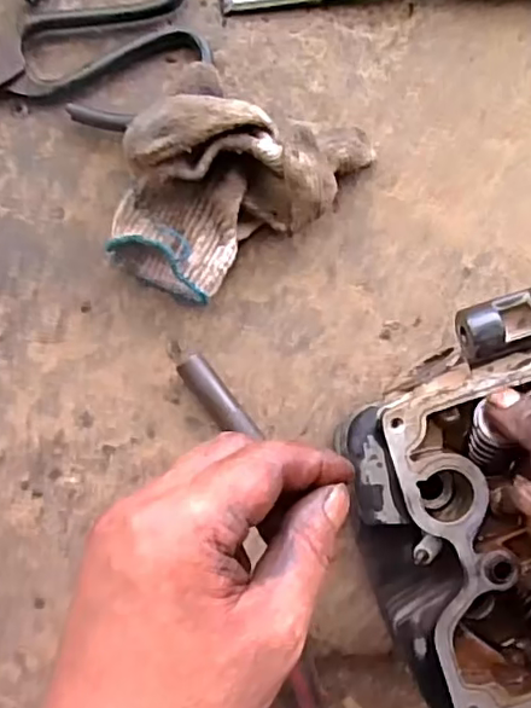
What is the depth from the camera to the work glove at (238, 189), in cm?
37.2
